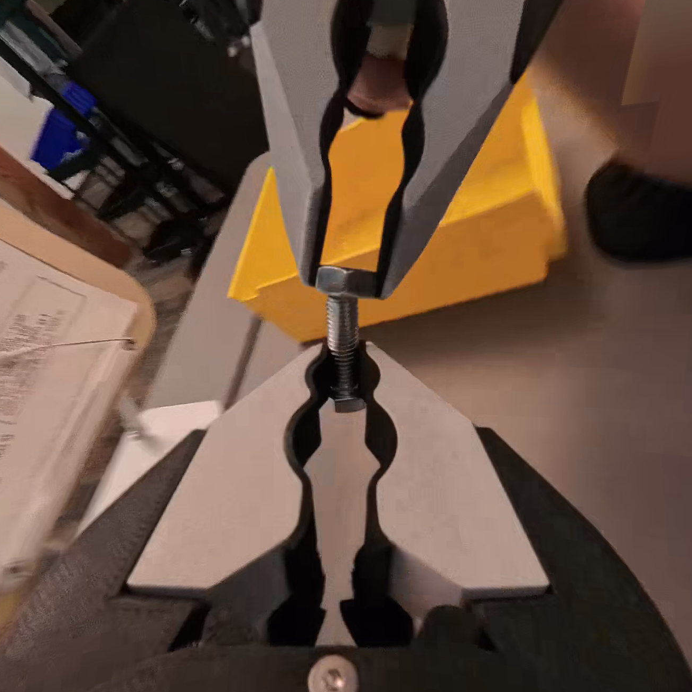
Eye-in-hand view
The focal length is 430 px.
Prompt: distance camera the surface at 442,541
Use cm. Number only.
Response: 6.8

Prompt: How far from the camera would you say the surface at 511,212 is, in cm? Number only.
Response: 31.3

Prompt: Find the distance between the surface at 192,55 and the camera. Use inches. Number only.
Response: 42.5

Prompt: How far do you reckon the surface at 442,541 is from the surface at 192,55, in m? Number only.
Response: 1.287

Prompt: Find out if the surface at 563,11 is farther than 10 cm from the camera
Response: yes

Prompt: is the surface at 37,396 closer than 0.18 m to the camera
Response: no

